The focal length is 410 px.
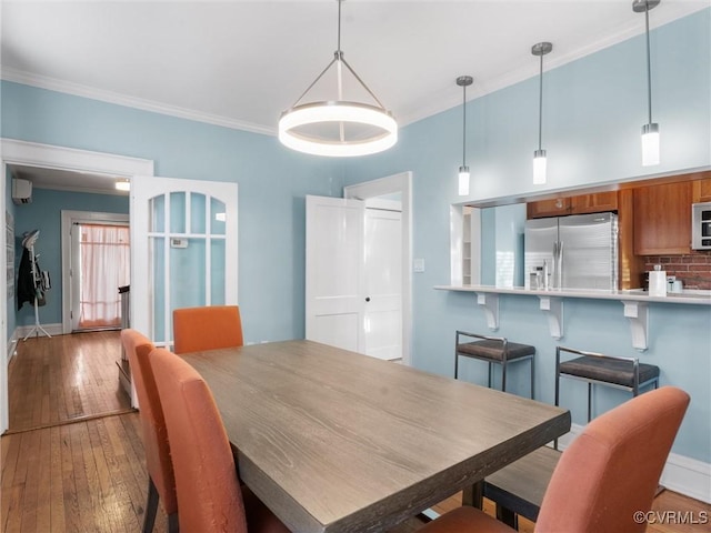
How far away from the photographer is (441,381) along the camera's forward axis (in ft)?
5.72

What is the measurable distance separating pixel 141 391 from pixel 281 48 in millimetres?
2141

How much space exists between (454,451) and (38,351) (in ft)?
21.9

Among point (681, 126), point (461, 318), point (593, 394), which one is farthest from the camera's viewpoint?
point (461, 318)

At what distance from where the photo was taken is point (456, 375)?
3.02m

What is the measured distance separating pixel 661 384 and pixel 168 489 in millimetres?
2544

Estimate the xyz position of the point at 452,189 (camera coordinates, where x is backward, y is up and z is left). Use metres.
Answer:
(-3.35, 0.64, -0.80)

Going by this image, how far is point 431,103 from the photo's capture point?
3.45 meters

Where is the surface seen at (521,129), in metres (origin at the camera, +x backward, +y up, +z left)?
(-2.89, 0.97, -1.18)

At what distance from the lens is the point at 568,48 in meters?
2.53

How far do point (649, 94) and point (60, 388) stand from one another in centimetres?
531

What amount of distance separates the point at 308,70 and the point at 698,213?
360 centimetres

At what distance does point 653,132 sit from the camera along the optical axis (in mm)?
1965

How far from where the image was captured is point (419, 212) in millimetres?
3666

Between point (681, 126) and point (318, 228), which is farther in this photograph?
point (318, 228)

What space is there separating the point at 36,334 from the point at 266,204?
552 centimetres

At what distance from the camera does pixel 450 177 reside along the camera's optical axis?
337cm

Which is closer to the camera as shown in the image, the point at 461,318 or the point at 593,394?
the point at 593,394

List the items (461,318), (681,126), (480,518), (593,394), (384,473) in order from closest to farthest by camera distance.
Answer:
(384,473) < (480,518) < (681,126) < (593,394) < (461,318)

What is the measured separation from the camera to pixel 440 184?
3463mm

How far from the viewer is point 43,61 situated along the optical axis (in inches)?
108

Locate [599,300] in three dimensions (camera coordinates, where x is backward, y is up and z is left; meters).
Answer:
(-2.52, -0.21, -1.51)

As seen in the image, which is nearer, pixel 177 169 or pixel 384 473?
pixel 384 473
